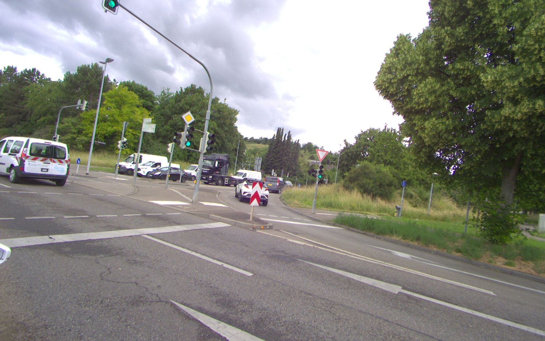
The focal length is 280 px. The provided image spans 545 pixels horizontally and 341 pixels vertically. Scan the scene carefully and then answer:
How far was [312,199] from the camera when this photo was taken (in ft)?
80.1

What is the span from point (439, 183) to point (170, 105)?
5475cm

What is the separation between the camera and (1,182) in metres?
10.7

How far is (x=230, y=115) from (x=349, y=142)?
28977 millimetres

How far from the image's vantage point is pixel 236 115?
62.6m

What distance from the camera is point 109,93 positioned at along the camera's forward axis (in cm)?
4700

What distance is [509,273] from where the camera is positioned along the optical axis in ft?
27.0

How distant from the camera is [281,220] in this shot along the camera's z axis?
12003 millimetres

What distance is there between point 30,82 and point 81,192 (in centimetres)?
6210

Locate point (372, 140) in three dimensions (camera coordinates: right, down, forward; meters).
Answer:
(16.03, -5.87, 45.48)

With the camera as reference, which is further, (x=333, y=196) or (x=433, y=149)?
(x=333, y=196)

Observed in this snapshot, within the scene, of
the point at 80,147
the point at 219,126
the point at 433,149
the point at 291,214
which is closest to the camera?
the point at 433,149

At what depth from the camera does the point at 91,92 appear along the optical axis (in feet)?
163

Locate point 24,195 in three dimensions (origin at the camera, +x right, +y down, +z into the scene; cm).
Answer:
(-764, 50, 858)

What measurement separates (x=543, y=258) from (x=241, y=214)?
10039 mm

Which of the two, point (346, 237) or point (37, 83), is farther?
point (37, 83)

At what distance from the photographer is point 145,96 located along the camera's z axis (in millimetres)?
63115

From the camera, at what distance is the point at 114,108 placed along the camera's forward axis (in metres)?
47.5

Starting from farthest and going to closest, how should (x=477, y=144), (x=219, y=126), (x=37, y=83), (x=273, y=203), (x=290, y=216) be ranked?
(x=219, y=126) → (x=37, y=83) → (x=273, y=203) → (x=290, y=216) → (x=477, y=144)

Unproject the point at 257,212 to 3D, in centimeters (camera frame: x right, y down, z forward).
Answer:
(-76, 155, 1298)

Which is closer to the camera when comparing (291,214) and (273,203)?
(291,214)

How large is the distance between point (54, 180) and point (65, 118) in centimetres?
4015

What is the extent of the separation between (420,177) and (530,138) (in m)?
27.0
